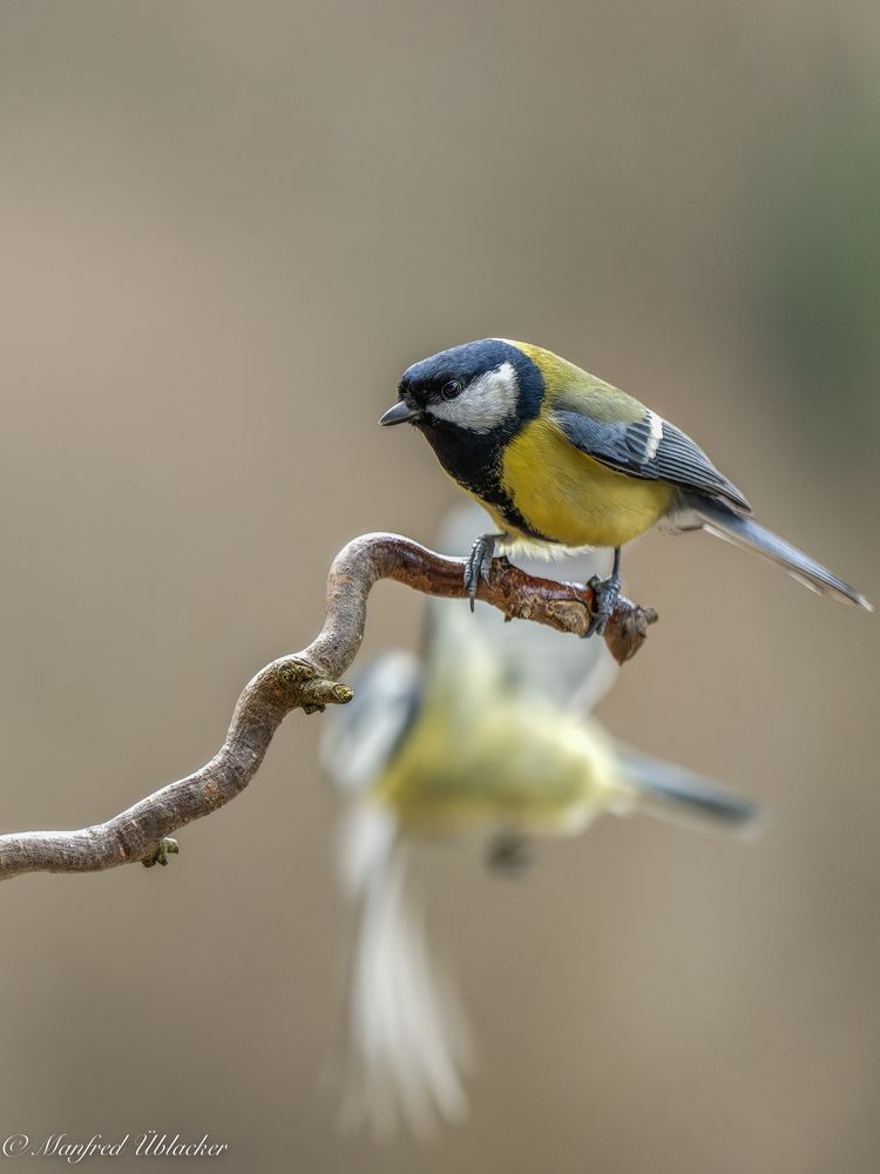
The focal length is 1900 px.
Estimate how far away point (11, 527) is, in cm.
60.6
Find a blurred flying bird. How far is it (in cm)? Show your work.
Position in the image: (449, 784)
Endpoints: (360, 1118), (581, 559)
Apparent size = √((581 - 360)² + (1118 - 559)²) = 601 px
Physical size ≈ 16.5 cm
Depth = focal length · physical size / apparent size = 1900 · 16.5 / 601 = 52.2 cm
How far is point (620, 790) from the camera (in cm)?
53.3
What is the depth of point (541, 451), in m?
0.37
